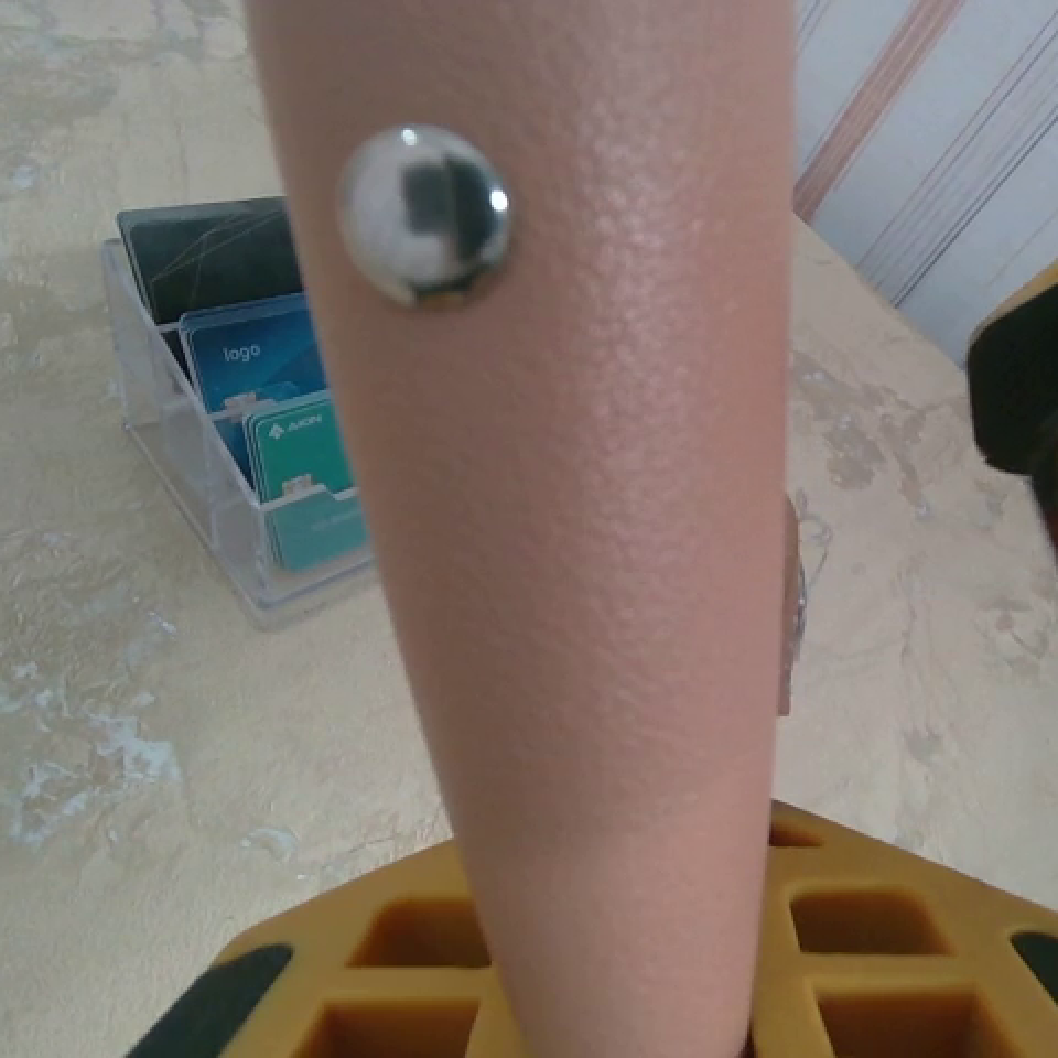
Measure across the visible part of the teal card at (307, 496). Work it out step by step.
Physical span ≈ 5.7 cm
Opposite edges: (282, 404), (325, 561)
Span in the image = √((325 − 282)² + (561 − 404)²) = 163 px
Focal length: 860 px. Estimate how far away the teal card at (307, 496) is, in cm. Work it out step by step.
Distance from the camera = focal length × physical span / span in the image = 860 × 5.7 / 163 = 30.1 cm
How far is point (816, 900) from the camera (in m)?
0.071
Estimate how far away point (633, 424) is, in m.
0.036
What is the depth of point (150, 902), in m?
0.226
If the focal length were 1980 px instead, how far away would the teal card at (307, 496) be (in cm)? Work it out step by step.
Distance from the camera = focal length × physical span / span in the image = 1980 × 5.7 / 163 = 69.2 cm
